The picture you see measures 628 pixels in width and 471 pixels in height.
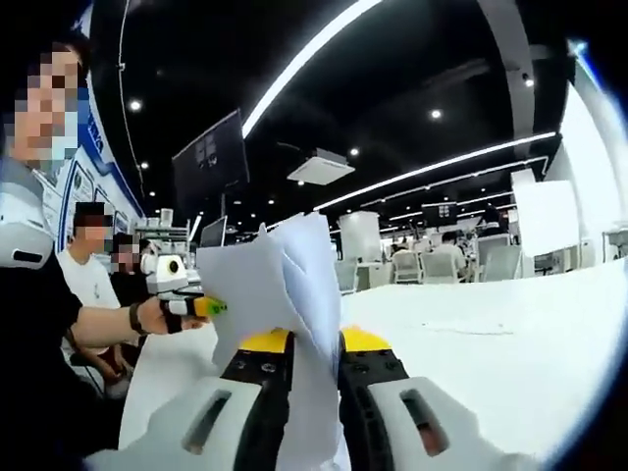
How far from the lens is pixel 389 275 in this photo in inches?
135.72

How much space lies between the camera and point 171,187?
12.512 feet

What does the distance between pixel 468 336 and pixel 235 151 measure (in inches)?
38.49

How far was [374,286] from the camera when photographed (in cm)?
361.7

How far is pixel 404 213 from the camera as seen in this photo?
6.186 metres

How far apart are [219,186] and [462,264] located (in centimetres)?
240.1

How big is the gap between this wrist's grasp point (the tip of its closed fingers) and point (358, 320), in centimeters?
47.8

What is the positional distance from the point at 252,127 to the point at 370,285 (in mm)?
3229

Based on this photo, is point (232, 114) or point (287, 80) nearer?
point (232, 114)

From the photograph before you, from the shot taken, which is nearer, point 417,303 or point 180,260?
point 180,260

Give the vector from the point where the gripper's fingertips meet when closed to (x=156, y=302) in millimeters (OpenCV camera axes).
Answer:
(-285, 56, 140)

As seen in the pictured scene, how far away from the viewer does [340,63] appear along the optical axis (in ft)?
5.346

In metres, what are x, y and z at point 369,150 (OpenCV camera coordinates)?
(1.005, -1.602, 3.444)

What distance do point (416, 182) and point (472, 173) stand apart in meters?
1.621

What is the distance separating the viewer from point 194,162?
890 millimetres

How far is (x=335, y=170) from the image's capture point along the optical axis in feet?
11.584

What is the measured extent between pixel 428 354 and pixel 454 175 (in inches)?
219.62

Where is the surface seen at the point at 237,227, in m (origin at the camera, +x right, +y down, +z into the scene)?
(-2.239, -0.326, 5.769)

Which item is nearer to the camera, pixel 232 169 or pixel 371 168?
pixel 232 169

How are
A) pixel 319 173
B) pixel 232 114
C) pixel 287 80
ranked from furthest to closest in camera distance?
pixel 319 173 → pixel 287 80 → pixel 232 114

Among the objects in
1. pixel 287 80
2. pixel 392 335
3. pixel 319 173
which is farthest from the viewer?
pixel 319 173

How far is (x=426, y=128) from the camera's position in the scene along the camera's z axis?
2631 millimetres

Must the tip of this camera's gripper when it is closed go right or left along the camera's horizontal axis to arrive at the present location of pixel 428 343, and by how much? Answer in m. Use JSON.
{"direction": "right", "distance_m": 0.210}

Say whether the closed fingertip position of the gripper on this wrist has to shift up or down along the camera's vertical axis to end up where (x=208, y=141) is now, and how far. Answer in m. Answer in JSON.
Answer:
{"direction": "up", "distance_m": 0.522}

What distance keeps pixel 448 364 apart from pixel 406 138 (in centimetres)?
365.1

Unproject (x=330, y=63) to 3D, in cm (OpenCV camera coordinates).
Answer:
(17.1, -189.7, 163.5)

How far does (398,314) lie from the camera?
548 millimetres
